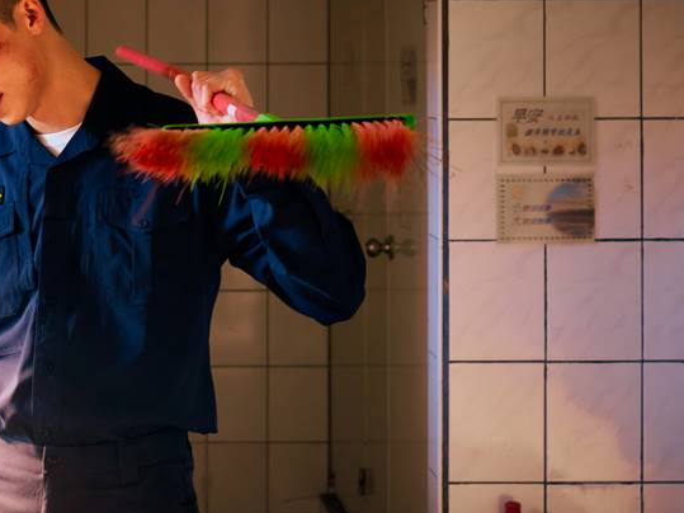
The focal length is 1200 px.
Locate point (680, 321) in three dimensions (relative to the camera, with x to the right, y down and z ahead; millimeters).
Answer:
(661, 127, 2403)

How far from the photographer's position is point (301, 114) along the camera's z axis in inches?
139

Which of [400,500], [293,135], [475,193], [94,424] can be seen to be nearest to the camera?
[293,135]

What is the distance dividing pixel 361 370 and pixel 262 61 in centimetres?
99

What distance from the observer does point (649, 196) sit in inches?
93.8

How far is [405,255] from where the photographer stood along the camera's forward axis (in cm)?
270

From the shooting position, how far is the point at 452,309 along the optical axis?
92.1 inches

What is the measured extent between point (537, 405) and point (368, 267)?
911 millimetres

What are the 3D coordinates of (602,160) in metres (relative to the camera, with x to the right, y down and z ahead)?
(0.50, -0.19, 2.36)

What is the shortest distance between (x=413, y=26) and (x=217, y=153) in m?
1.50

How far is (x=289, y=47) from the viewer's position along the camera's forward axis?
140 inches

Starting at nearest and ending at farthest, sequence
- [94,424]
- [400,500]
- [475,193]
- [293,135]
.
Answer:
[293,135] < [94,424] < [475,193] < [400,500]

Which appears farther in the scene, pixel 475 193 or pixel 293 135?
pixel 475 193

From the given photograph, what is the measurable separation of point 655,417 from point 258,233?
1.35m

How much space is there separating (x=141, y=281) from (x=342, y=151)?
42 cm

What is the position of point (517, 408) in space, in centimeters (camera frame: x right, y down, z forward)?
(34, 30, 237)

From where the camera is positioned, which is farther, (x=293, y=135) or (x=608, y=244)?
(x=608, y=244)

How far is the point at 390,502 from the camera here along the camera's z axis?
2.89 meters

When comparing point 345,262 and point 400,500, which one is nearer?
point 345,262

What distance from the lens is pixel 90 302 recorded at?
1.45 meters

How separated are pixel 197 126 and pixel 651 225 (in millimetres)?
1434

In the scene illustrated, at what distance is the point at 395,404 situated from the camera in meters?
2.80

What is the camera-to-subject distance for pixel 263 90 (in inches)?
140
